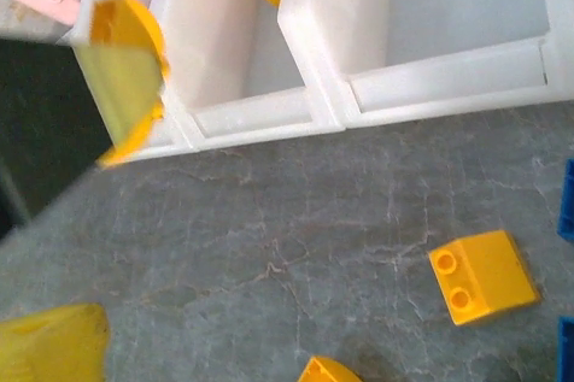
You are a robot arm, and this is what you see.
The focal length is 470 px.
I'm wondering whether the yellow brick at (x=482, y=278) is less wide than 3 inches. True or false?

True.

